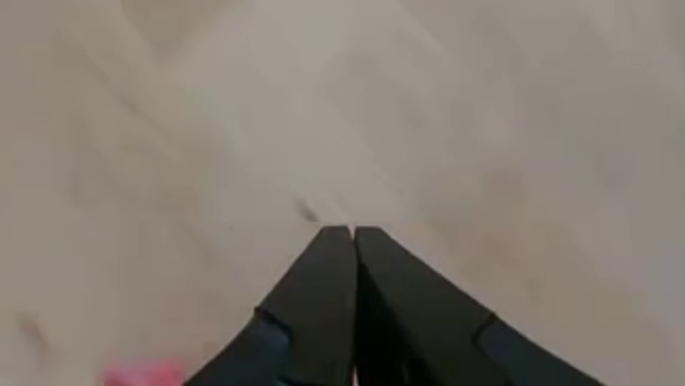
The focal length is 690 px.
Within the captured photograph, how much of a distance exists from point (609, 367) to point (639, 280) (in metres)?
0.032

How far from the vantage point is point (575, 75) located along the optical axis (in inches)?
10.21

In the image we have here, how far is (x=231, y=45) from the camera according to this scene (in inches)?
11.23

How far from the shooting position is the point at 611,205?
0.833ft

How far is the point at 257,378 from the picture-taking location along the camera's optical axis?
6.2 cm

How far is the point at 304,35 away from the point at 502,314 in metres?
0.132

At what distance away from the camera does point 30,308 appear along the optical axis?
0.293 m

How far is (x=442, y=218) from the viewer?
264mm

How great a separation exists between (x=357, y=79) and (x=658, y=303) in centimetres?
13.3

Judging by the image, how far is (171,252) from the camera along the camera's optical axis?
283 millimetres

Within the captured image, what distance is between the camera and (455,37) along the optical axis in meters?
0.268

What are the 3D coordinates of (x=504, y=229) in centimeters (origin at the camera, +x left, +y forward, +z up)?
(-5.8, 26.0, -1.3)

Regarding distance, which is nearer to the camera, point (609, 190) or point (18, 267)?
point (609, 190)

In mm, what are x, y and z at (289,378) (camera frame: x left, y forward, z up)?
(5, 63, -16)

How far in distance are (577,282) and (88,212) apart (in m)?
0.195

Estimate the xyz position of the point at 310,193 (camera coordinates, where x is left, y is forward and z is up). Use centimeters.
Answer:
(1.3, 27.4, 0.0)

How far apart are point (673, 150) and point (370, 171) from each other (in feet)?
0.351

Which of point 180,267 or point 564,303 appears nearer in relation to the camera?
point 564,303

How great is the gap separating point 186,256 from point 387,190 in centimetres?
8.6

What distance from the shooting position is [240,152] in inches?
11.06
